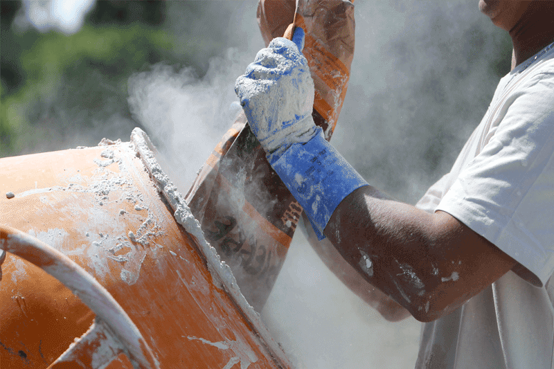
In this picture, how far from the camera is the blue and white work glove located at x=295, y=129? Answer in a sentence. The blue and white work glove located at x=295, y=129 is at a depth of 52.1 cm.
